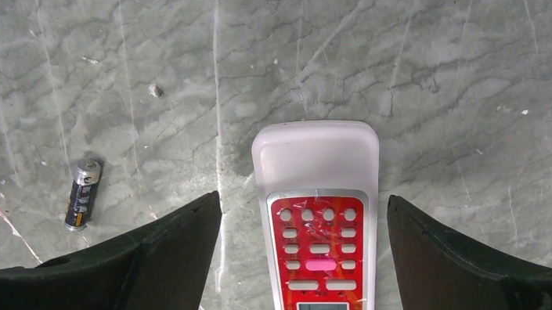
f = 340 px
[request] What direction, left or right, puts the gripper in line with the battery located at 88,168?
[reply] Left
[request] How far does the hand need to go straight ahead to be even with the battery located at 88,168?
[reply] Approximately 1.8 centimetres
